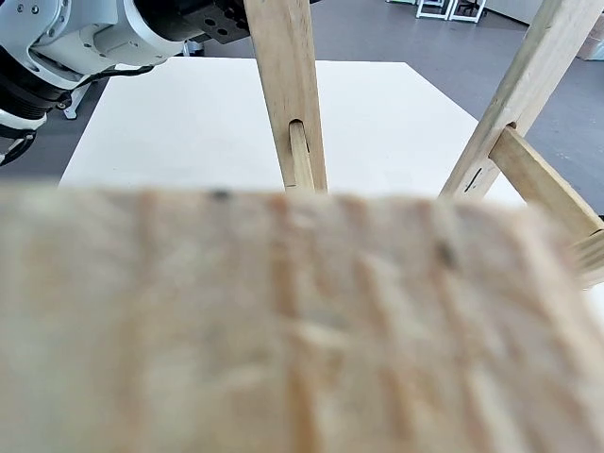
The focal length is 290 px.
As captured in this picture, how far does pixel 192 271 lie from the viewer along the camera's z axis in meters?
0.063

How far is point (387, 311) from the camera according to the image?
62mm

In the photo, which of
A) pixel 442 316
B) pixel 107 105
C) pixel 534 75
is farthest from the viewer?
pixel 107 105

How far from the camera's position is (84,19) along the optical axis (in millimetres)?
186

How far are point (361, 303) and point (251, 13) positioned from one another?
172 mm

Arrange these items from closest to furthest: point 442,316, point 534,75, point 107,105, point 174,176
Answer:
point 442,316 < point 534,75 < point 174,176 < point 107,105

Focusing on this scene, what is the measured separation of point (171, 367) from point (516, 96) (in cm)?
18.1

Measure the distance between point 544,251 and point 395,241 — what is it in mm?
37

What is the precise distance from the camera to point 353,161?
42.7cm

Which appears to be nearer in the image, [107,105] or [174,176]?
[174,176]

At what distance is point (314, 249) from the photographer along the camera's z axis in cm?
6.8

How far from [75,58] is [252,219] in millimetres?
252

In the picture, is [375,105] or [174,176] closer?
[174,176]

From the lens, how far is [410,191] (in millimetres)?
389

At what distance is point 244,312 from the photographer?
60 mm

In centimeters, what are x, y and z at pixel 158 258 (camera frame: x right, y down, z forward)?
(-3.5, 0.4, 6.4)

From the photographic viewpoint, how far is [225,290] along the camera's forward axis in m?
0.062

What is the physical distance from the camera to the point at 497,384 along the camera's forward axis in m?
0.052

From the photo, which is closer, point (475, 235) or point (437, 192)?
point (475, 235)

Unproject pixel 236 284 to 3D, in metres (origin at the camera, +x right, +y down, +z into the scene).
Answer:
(-0.017, 0.010, 0.062)

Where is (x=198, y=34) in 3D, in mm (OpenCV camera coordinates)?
(-86, -152, 211)

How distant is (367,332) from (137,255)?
0.054m
